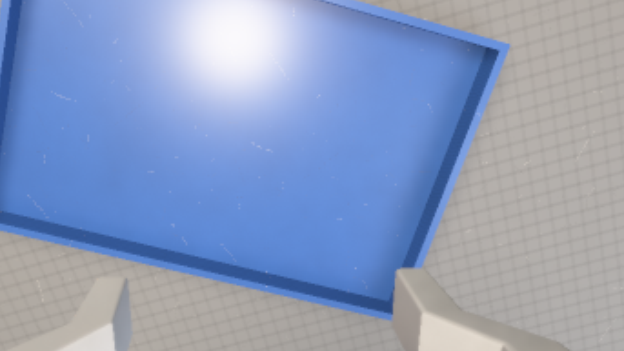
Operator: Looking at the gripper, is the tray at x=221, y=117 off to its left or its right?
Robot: left
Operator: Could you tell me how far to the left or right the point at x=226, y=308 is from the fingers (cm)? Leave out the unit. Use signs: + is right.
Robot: -1.3
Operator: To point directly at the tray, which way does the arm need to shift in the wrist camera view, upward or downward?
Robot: up
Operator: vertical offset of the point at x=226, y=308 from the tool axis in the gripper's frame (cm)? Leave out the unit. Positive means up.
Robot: -12.8
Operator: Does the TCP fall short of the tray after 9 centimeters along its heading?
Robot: Yep.
